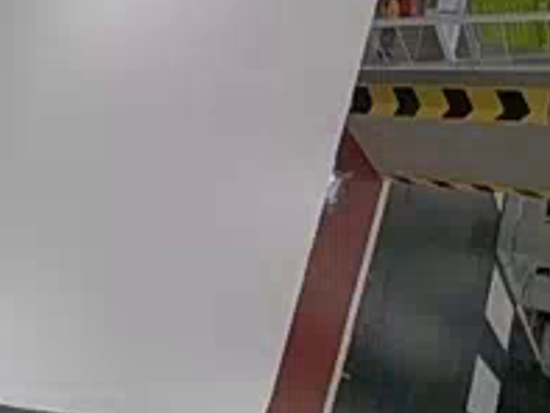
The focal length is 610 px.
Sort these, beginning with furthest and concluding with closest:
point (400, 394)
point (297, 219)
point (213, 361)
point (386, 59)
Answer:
point (400, 394)
point (386, 59)
point (297, 219)
point (213, 361)

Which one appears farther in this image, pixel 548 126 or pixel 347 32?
pixel 548 126

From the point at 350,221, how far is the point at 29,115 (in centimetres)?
272.3

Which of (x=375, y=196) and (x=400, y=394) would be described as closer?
(x=375, y=196)

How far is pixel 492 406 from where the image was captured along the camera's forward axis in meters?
7.198

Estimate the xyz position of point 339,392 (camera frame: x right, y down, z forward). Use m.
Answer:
(0.300, 0.914, 3.104)

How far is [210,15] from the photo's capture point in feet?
1.436

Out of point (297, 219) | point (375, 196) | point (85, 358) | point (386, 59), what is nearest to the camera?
point (85, 358)

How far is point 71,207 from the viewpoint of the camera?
342mm

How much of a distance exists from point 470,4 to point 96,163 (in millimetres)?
1562

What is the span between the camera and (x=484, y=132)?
2.468m

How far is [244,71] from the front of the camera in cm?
48.4

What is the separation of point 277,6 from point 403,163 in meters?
2.503

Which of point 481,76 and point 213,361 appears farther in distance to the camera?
point 481,76

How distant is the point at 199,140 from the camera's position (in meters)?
0.444

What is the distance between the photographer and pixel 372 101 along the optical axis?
98.85 inches

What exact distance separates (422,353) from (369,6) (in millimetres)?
4016

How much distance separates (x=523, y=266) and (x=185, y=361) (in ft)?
22.859

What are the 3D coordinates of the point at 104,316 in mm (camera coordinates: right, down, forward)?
(-109, 70, 379)

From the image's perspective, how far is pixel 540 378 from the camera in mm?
10132

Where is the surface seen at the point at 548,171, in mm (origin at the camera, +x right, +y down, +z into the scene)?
(1096, -147, 2632)

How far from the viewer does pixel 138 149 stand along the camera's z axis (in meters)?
0.386

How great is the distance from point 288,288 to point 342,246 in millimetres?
2370
